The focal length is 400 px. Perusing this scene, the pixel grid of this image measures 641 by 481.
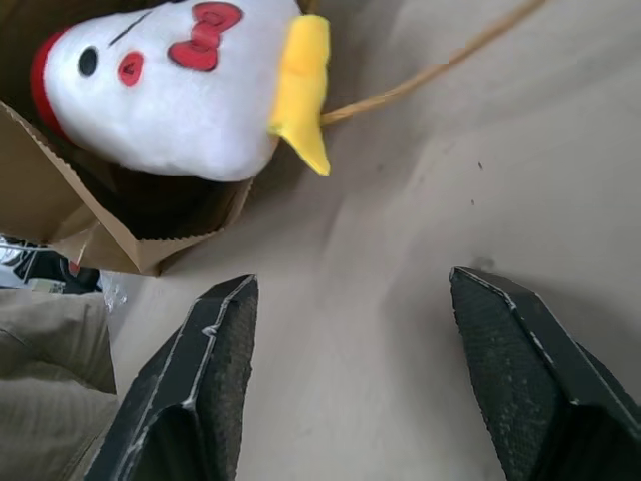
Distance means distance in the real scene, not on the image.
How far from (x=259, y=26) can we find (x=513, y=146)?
86mm

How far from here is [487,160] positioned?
0.353 ft

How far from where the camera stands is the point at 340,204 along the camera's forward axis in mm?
146

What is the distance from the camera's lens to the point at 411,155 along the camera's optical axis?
0.13 meters

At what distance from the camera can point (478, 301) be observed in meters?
0.09

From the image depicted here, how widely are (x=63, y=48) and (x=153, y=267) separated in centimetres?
14.0

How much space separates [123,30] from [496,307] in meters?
0.15

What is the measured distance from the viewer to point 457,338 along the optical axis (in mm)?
98

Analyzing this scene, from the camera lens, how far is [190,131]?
0.418ft

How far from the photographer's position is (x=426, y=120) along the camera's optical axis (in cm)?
12.6

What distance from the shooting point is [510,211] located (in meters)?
0.10

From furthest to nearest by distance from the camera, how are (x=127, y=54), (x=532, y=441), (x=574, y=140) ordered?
(x=127, y=54) > (x=574, y=140) > (x=532, y=441)

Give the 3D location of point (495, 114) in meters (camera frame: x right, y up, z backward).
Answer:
(0.050, 0.035, -0.109)

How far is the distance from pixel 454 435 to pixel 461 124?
0.276 feet

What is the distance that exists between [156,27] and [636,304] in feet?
0.50

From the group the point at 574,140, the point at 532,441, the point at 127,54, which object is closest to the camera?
the point at 532,441

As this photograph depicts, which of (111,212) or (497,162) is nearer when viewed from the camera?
(497,162)

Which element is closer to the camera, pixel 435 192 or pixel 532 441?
pixel 532 441

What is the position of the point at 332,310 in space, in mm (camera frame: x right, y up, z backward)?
(6, -24, -134)

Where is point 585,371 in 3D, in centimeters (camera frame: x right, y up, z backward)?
(4.3, -2.1, -6.2)

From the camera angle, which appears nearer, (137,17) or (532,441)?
(532,441)

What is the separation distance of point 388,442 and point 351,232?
0.07 meters

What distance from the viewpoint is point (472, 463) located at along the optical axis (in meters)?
0.08
